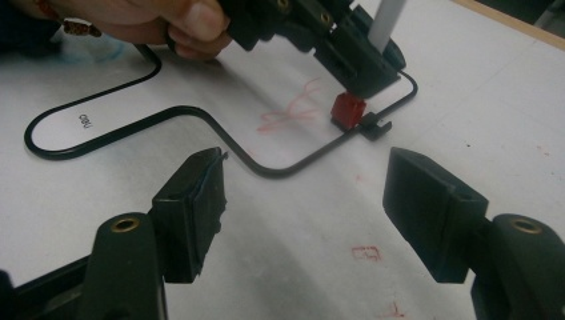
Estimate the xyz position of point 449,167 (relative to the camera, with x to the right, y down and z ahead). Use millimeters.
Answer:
(109, 5, 187)

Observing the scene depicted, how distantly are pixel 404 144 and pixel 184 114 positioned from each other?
148mm

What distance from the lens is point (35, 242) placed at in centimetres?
13.1

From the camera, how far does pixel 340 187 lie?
6.60 inches

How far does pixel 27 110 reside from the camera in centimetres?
18.0

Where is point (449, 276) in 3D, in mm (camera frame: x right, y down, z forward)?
(45, 31, 77)

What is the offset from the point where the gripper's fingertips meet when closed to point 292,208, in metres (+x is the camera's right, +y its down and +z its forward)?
(-0.003, 0.020, 0.043)

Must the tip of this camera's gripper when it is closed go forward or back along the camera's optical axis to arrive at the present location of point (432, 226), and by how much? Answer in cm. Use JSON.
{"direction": "back", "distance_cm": 3.3}

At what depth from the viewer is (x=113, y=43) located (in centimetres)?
23.3

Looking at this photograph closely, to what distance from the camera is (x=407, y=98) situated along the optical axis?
22.2cm

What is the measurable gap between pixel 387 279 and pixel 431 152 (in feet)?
0.318

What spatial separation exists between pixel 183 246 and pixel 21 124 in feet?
0.562

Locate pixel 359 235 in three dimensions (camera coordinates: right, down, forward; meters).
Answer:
(0.040, 0.039, 0.150)

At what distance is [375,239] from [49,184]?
0.171m

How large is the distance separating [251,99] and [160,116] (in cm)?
6.0

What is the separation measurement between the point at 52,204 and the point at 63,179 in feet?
0.050

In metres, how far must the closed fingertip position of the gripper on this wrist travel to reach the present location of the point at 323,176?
0.061

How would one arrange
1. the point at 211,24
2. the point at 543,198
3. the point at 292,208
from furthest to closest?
1. the point at 543,198
2. the point at 292,208
3. the point at 211,24

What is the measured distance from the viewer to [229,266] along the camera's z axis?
133mm

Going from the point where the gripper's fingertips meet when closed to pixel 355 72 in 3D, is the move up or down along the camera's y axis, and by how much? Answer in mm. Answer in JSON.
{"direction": "up", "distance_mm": 49}

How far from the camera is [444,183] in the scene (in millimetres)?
76

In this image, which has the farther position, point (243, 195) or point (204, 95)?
point (204, 95)

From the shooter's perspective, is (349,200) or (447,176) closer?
(447,176)

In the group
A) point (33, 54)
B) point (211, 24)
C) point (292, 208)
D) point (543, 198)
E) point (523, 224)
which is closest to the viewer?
point (523, 224)

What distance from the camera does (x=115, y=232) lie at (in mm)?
64

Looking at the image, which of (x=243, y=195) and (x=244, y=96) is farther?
(x=244, y=96)

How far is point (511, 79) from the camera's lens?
262mm
